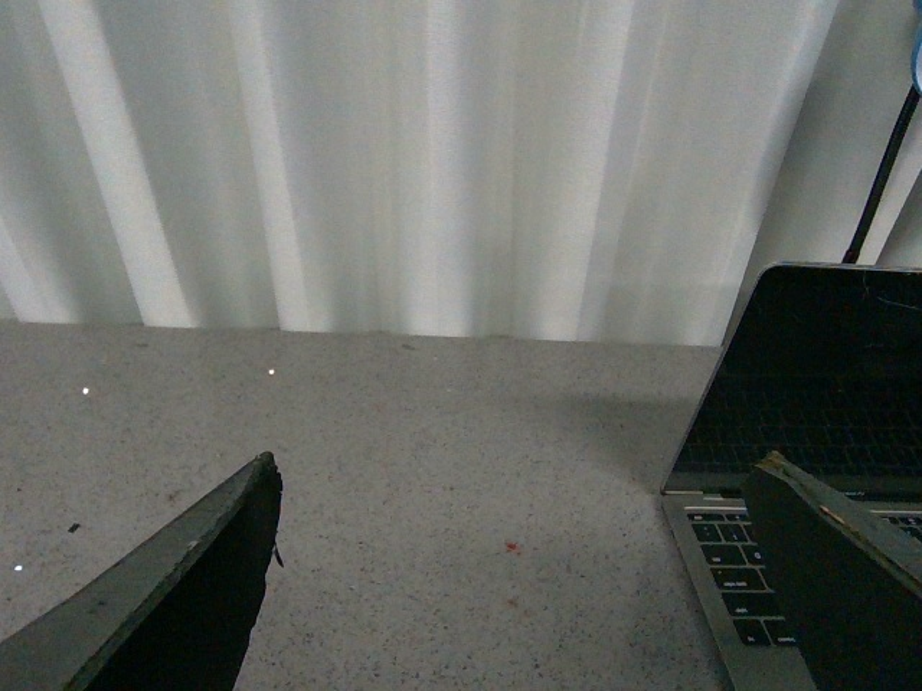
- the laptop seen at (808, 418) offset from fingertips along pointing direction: 231mm
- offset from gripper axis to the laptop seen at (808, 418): Right 225mm, then down 158mm
